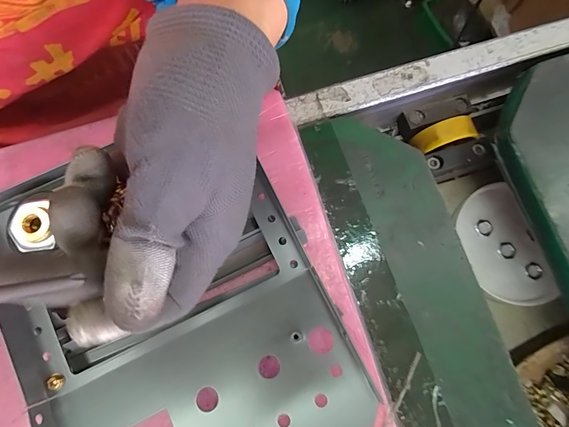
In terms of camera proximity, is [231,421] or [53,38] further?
[53,38]

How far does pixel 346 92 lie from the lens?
0.245 metres

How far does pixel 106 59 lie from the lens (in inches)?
10.30

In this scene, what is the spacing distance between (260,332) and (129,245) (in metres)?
0.089

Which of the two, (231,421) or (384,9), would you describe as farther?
(384,9)

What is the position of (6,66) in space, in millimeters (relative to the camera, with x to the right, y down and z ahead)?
(-151, -80, 196)

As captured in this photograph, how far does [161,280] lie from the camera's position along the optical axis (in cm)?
13.2

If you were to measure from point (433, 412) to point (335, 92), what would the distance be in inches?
8.00

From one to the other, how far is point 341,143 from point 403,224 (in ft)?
0.209

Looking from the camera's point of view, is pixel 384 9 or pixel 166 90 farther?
pixel 384 9

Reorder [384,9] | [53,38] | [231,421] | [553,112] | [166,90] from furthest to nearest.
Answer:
1. [384,9]
2. [553,112]
3. [53,38]
4. [231,421]
5. [166,90]

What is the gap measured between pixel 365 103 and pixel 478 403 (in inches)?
7.61

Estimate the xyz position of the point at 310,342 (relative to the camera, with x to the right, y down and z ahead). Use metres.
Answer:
(0.014, 0.066, 0.185)

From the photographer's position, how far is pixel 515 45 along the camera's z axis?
25.5cm

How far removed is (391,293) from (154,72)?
0.170 m

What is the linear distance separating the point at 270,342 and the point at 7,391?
5.78 inches

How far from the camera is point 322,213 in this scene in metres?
0.217

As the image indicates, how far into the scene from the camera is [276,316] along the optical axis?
19.0 cm

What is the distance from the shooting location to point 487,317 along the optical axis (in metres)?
0.211

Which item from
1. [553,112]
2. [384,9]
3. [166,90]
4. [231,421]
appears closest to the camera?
[166,90]

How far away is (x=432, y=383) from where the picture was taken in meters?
0.203

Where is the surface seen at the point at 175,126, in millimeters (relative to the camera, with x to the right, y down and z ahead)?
(-37, -30, 124)

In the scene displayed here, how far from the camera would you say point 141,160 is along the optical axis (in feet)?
0.412
